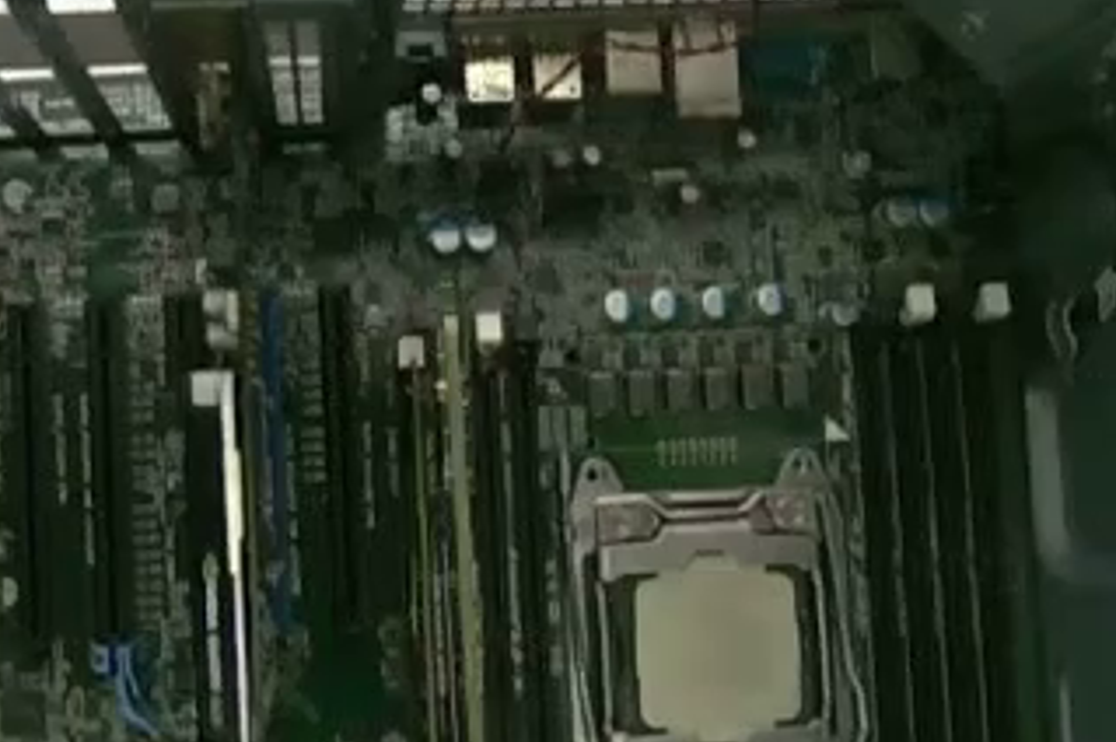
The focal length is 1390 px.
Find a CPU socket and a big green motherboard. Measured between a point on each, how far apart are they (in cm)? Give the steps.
CPU socket: at (718, 673), depth ≈ 36.4 cm
Big green motherboard: at (788, 544), depth ≈ 36.9 cm
Difference across the image ≈ 3.9 cm
Depth difference = 36.9 - 36.4 = 0.5 cm
Total distance = √(difference across the image² + depth difference²) = √(3.9² + 0.5²) = 3.9 cm
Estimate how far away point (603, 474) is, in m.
0.372
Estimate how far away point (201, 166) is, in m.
0.375
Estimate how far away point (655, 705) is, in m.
0.363
